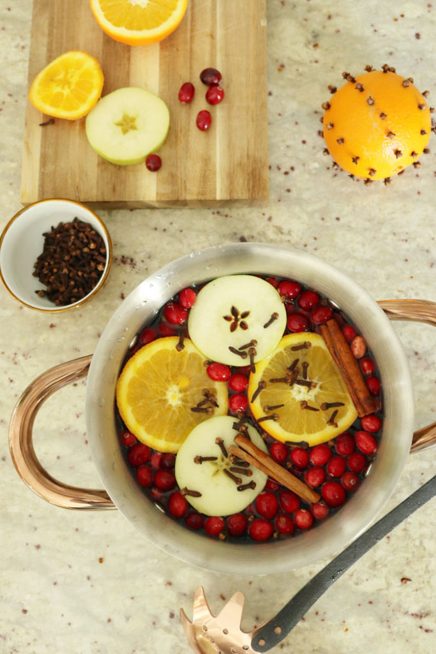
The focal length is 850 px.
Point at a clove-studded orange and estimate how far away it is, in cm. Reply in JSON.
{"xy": [377, 124], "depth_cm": 57.2}
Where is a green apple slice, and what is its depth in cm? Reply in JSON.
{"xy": [218, 469], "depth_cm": 55.7}
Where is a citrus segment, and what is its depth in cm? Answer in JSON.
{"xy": [167, 393], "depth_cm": 56.3}
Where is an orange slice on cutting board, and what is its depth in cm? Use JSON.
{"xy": [68, 85], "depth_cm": 61.9}
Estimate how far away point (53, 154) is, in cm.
63.1
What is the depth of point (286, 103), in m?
0.650
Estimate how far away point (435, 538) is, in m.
0.629
